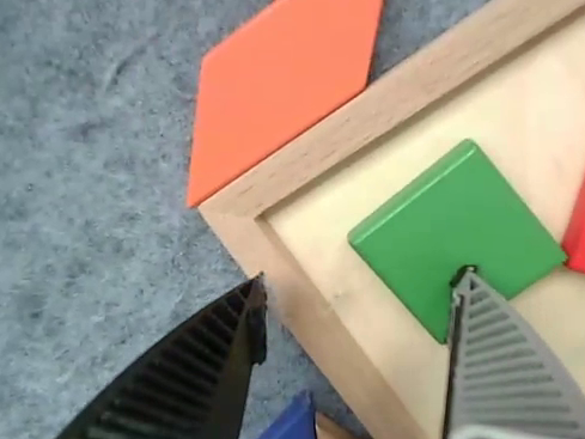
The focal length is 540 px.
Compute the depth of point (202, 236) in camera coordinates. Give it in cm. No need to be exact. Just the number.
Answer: 14
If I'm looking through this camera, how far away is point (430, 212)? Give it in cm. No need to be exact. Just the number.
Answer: 12
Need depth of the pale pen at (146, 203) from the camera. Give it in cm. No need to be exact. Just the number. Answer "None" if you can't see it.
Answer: None
